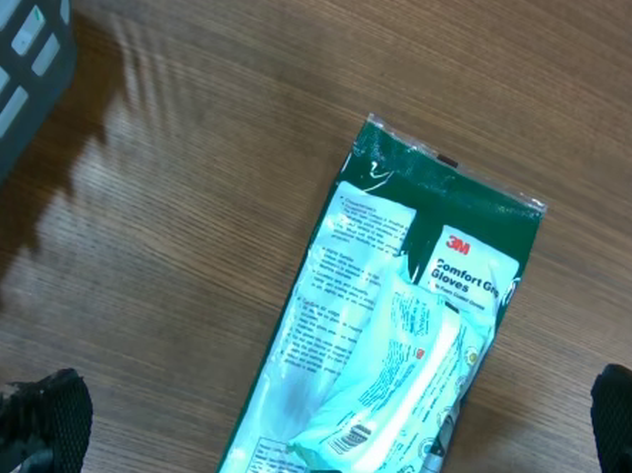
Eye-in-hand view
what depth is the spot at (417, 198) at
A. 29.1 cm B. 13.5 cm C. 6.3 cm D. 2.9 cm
A
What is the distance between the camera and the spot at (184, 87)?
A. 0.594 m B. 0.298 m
B
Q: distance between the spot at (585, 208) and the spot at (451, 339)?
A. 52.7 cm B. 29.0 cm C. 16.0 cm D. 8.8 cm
C
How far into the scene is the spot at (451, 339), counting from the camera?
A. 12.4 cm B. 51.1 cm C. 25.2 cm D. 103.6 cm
C
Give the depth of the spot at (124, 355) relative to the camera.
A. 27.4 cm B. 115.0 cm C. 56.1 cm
A
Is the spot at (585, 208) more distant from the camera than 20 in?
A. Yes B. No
B
